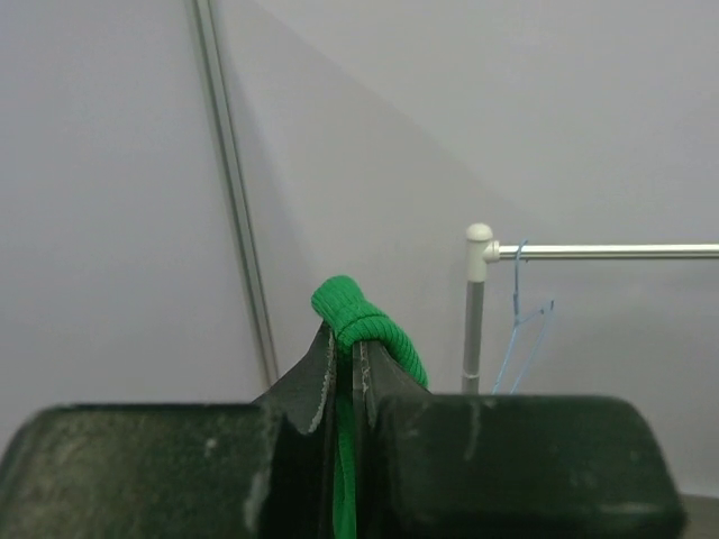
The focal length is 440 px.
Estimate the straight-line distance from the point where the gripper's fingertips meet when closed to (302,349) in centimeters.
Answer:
72.5

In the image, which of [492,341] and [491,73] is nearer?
[491,73]

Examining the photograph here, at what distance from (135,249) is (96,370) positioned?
14.3 cm

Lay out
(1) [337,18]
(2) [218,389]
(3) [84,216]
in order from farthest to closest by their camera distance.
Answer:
(2) [218,389] → (1) [337,18] → (3) [84,216]

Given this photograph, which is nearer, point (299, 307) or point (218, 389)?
point (218, 389)

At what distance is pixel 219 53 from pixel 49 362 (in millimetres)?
480

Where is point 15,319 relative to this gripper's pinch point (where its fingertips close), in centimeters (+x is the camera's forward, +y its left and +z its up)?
(23.7, 30.3, -2.4)

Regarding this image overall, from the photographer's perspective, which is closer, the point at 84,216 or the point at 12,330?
the point at 12,330

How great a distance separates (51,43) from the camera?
408 millimetres

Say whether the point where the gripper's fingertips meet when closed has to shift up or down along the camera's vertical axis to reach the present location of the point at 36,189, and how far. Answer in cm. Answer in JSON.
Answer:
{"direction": "up", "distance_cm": 9.5}

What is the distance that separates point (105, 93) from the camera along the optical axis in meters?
0.470

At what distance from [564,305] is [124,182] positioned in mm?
655

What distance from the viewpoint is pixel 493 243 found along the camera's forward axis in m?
0.483

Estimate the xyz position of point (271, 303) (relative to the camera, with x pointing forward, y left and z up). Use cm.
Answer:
(82.6, 16.7, -5.9)

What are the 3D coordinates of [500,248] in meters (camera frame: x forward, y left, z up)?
(0.483, -0.153, 0.025)

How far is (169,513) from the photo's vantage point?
0.094 feet

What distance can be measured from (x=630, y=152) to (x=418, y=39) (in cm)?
32.9

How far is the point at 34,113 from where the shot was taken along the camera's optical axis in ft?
1.307

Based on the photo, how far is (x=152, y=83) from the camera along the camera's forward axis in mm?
537

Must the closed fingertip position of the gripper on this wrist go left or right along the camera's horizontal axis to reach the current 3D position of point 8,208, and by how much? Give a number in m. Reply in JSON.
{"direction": "left", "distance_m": 0.304}

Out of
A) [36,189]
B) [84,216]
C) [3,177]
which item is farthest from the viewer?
[84,216]

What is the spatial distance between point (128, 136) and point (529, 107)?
515 millimetres

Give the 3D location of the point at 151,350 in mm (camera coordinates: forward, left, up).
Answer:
(559, 267, -101)

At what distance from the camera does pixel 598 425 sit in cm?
3.3

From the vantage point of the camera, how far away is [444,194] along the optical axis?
0.677 metres

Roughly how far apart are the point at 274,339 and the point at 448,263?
37.0 cm

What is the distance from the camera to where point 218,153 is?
68.5cm
